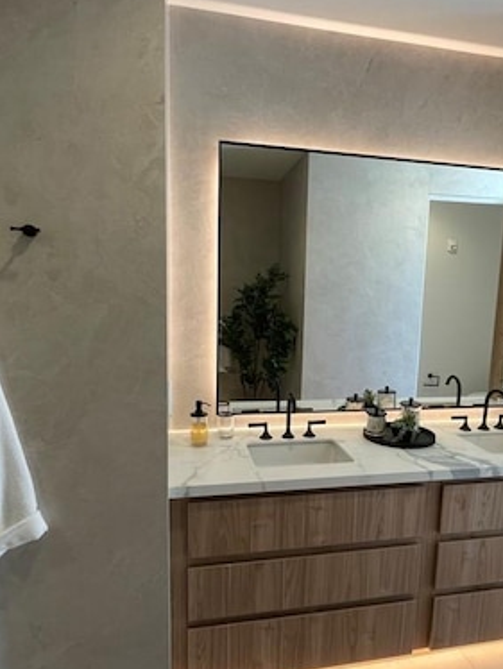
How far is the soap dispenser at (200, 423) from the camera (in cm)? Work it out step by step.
Edges: (199, 399), (199, 446)
Actual size ≈ 19.7 cm
Size in the image = 446 - 399 = 47 px
Focal length ≈ 480 px
Distance = focal length · actual size / size in the image = 480 · 19.7 / 47 = 201.2 cm
